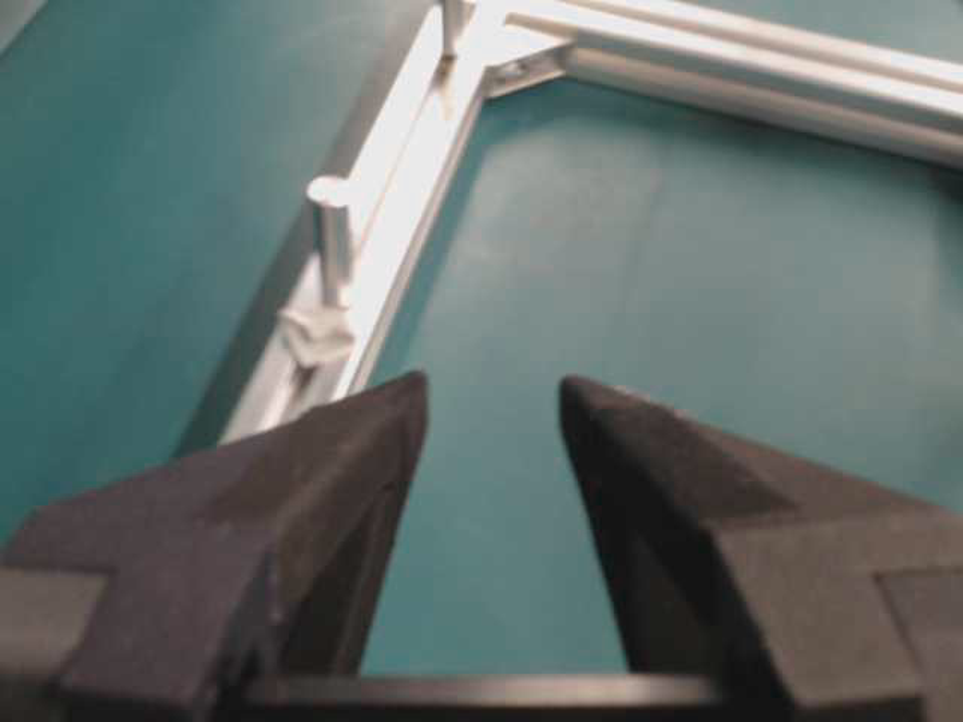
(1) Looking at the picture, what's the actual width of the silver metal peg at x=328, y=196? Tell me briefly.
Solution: roughly 1.2 centimetres
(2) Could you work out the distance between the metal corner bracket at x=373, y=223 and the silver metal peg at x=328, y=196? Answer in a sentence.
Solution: I get 6.7 centimetres.
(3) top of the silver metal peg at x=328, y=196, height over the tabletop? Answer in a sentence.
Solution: It reaches 8.1 centimetres.
